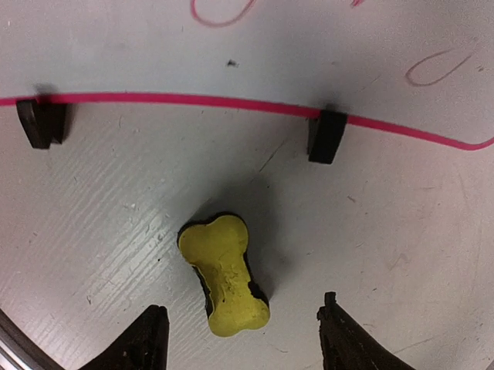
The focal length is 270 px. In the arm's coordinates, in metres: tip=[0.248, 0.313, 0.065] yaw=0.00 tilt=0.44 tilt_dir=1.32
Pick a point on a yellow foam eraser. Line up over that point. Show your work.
Yellow foam eraser: pixel (213, 246)
Where the gripper would land: (235, 276)
Gap right in the image ≈ -0.012 m
Gap up in the image ≈ 0.019 m
Image right, in the arm's axes = (cos(yaw), sin(yaw)) = (cos(0.00), sin(0.00)) = (1.000, 0.000)
Image up, in the arm's axes = (-sin(yaw), cos(yaw)) = (0.000, 1.000)
Move = gap right × image right + gap up × image up = -0.012 × (1.000, 0.000) + 0.019 × (0.000, 1.000) = (-0.012, 0.019) m
New position = tip + move = (0.248, 0.313) + (-0.012, 0.019) = (0.236, 0.332) m
Length of the move = √((-0.012)² + 0.019²) = 0.022 m
Already lined up (within 0.02 m)? 0.022 ≥ 0.02, so no
